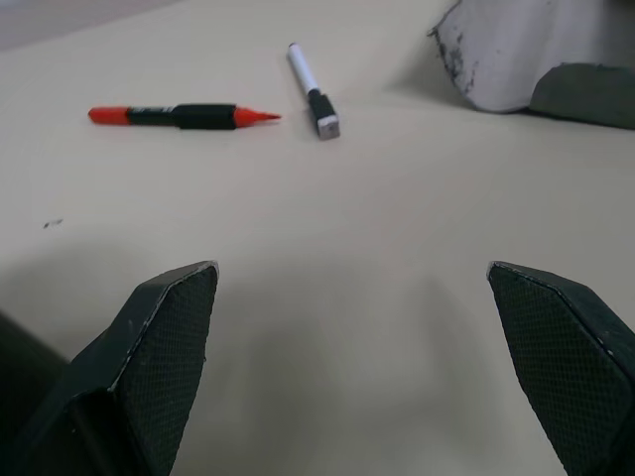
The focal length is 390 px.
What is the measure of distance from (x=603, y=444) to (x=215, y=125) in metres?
0.223

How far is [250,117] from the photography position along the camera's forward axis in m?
0.224

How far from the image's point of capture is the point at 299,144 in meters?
0.212

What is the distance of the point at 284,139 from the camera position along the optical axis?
21.6cm

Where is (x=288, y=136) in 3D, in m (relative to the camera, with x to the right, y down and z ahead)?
(-0.017, -0.058, 0.218)

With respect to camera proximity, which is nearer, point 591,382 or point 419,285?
point 591,382

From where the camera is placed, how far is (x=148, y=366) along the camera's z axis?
64mm

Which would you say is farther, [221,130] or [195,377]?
[221,130]

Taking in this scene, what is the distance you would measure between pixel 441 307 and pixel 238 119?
159 mm

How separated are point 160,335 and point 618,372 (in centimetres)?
7.4

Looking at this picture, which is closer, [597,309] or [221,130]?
[597,309]

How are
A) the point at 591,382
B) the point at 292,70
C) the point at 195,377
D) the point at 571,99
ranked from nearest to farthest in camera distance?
1. the point at 591,382
2. the point at 195,377
3. the point at 571,99
4. the point at 292,70

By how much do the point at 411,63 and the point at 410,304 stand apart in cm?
17.4

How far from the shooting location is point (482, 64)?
0.225 m

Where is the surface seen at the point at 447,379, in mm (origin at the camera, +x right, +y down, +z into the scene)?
(36, 38, 107)

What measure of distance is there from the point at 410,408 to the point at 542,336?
43mm

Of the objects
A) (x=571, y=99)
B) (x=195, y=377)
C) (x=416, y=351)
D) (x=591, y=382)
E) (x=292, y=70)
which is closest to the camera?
(x=591, y=382)

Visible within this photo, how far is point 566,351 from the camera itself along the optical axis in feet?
0.231

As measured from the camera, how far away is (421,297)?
13.4 centimetres

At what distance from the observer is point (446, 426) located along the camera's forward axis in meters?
0.096

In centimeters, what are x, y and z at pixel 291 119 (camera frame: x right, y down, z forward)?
(-1.6, -7.0, 22.8)

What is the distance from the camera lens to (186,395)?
0.259 feet
